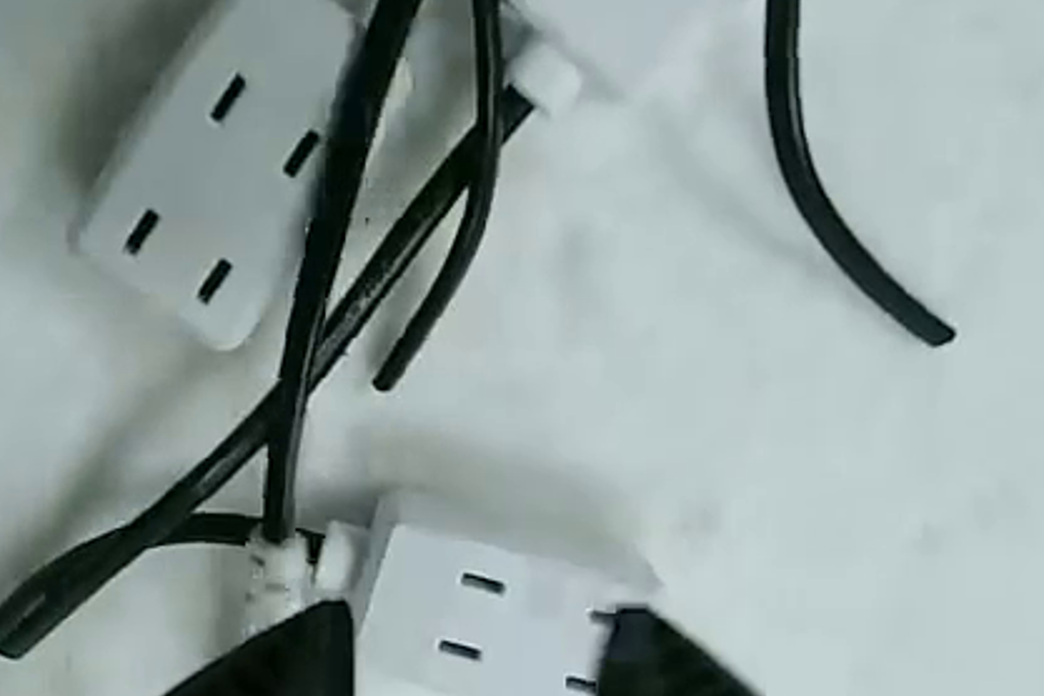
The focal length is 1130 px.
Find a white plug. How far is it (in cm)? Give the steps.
Location: (201, 196)
Endpoints: (150, 297), (340, 11)
Span in the image = sqrt((340 - 150)^2 + (297 - 11)^2) = 343 px
Real span: about 5.0 cm
Distance = focal length * real span / span in the image = 1130 * 5.0 / 343 = 16.5 cm
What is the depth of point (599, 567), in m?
0.184
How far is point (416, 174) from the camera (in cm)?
17.8
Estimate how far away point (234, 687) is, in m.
0.116
